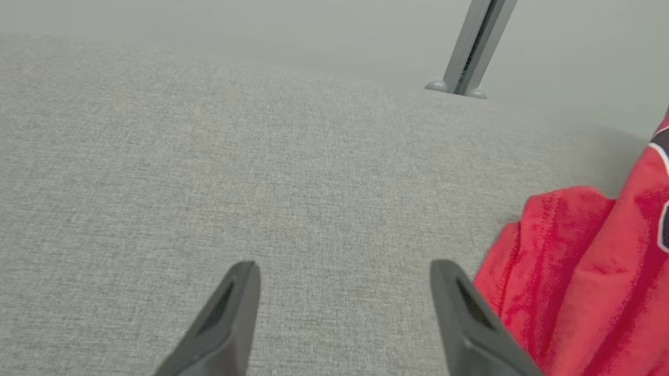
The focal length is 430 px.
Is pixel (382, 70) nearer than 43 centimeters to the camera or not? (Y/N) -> N.
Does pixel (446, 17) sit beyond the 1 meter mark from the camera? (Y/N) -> N.
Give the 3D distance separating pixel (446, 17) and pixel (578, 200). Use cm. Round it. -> 55 centimeters.
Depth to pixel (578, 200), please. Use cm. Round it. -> 22 centimeters.
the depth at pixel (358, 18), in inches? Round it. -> 28 inches.
